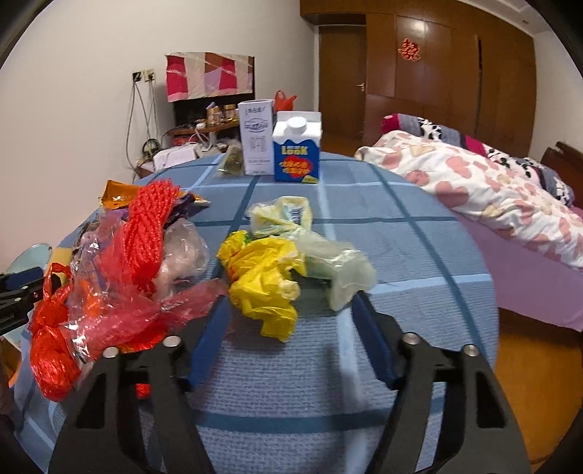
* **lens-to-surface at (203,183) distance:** 0.357 m
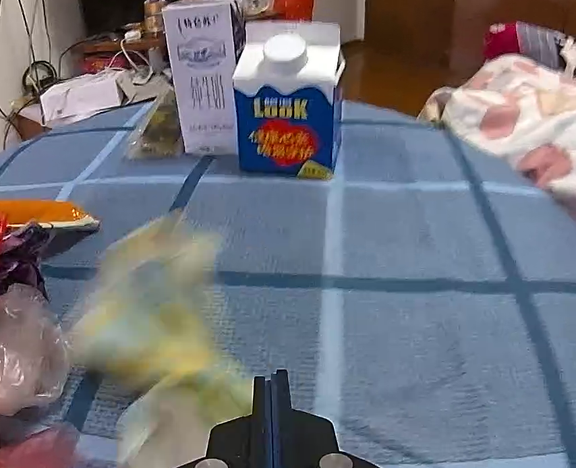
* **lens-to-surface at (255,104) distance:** 0.287 m
